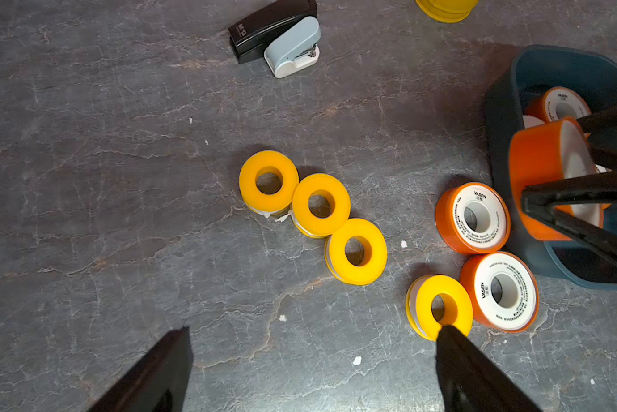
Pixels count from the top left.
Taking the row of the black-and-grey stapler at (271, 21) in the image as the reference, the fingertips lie below it.
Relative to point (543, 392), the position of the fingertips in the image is higher.
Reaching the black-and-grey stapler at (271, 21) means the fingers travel 43 mm left, 76 mm up and 294 mm forward.
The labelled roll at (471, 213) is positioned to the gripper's right.
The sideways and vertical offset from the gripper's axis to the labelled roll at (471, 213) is 183 mm right and 107 mm down.
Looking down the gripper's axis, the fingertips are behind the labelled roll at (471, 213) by 224 mm.
